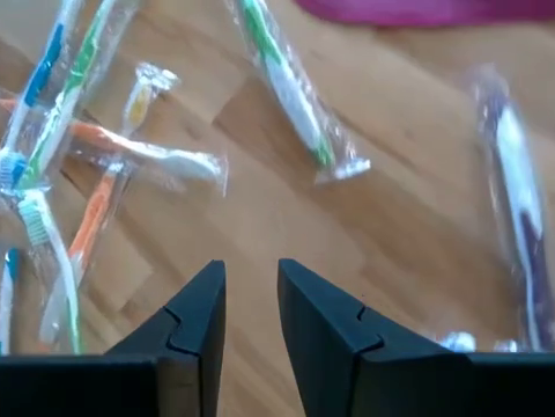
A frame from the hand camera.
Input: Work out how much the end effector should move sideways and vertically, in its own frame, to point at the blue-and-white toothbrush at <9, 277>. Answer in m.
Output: It's 0.150 metres to the left and 0.073 metres down.
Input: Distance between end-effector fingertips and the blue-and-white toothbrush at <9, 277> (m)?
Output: Around 0.202 metres to the blue-and-white toothbrush at <9, 277>.
